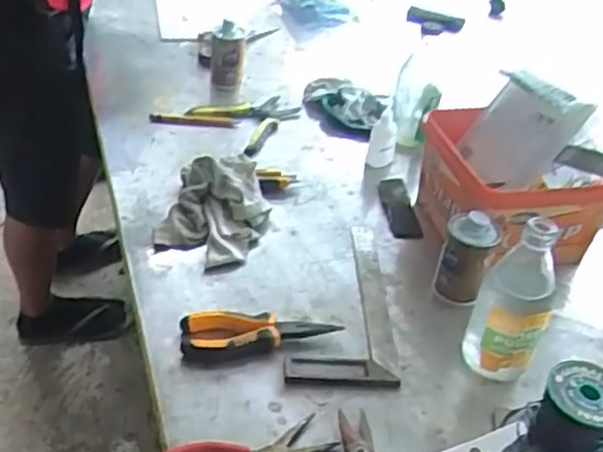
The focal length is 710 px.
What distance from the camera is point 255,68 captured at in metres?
1.31

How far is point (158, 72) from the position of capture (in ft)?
3.99

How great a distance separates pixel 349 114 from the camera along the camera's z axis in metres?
1.12

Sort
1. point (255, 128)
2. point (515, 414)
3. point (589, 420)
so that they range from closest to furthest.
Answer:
point (589, 420)
point (515, 414)
point (255, 128)

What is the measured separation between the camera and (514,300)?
0.65m

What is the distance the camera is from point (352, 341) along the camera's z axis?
0.73 meters

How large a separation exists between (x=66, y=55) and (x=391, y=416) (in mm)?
782

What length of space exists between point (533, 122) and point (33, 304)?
1218 millimetres

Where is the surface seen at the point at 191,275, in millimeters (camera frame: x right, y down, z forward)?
(-123, 55, 794)

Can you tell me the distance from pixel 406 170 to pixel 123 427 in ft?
2.78

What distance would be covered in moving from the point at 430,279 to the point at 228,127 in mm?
408

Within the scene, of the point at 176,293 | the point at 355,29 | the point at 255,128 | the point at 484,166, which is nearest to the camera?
the point at 176,293

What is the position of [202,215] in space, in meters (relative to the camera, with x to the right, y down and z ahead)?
(-0.118, -0.013, 0.848)

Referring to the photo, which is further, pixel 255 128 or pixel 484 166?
pixel 255 128

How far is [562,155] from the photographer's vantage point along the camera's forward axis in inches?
31.42

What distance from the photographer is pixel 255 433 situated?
629 millimetres

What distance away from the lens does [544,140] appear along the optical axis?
2.712ft

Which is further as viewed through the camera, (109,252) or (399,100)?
(109,252)

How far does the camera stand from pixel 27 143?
1234mm

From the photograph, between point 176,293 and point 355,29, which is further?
point 355,29

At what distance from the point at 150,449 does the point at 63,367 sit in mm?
311

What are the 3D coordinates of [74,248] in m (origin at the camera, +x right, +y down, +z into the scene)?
(-0.614, 0.060, 1.916)

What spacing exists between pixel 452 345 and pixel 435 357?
28mm
